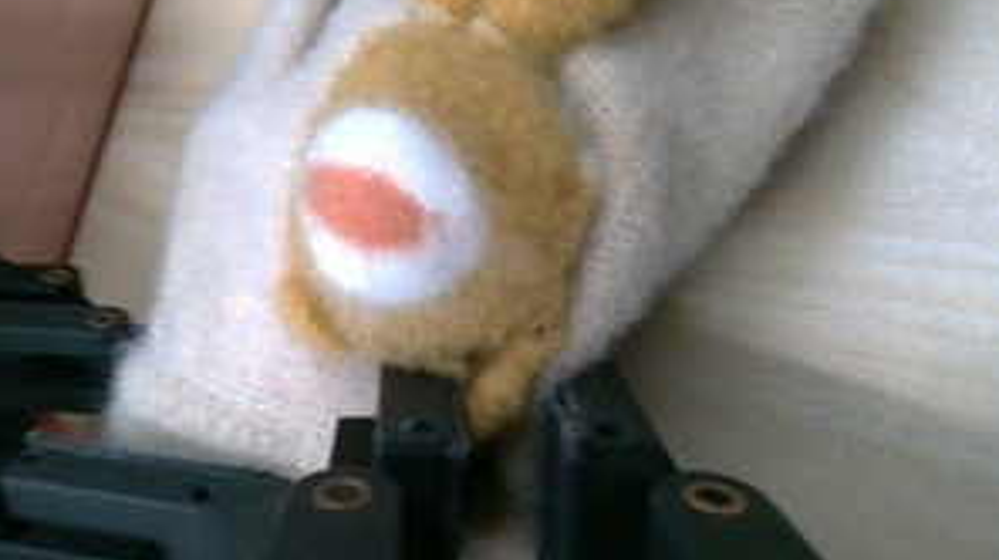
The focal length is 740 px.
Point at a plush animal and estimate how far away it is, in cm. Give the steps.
Location: (443, 197)
Edges: (327, 94), (597, 182)
Apparent size = √((597 − 327)² + (182 − 94)²) = 284 px
Real size ≈ 3.5 cm
Depth = focal length × real size ÷ apparent size = 740 × 3.5 ÷ 284 = 9.1 cm
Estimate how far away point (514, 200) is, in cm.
8.6
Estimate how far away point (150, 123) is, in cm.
22.1
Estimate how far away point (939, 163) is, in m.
0.088
